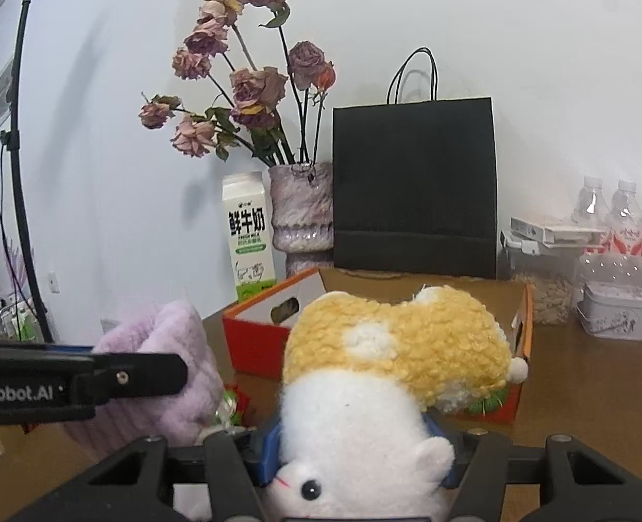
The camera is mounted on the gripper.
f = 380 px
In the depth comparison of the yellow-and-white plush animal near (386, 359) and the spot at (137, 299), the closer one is the yellow-and-white plush animal near (386, 359).
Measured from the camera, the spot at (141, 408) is 15 cm away.
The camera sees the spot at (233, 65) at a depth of 75 cm.
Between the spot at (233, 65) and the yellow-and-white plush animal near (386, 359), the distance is 81 cm.
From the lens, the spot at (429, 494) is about 8 cm away.
